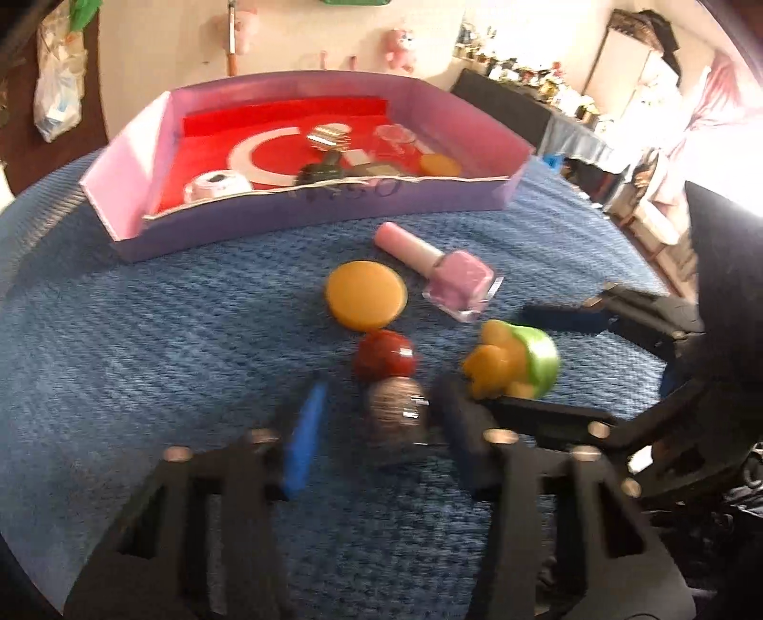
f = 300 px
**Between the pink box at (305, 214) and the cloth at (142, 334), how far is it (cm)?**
Around 11.9 centimeters.

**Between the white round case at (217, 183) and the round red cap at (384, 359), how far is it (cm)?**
Around 14.7 centimeters.

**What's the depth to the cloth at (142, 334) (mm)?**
That's 118 millimeters.

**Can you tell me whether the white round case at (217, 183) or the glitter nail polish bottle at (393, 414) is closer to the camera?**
Going with the glitter nail polish bottle.

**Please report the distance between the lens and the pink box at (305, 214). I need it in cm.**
17.2 centimeters or so.

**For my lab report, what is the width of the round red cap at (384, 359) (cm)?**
About 2.5 centimeters.

